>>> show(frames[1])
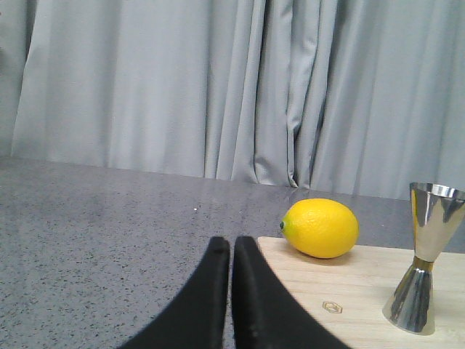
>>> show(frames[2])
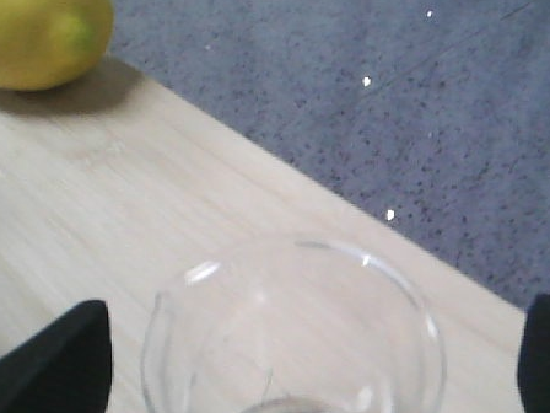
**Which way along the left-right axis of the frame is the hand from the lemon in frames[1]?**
Left

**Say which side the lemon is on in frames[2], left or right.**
Left

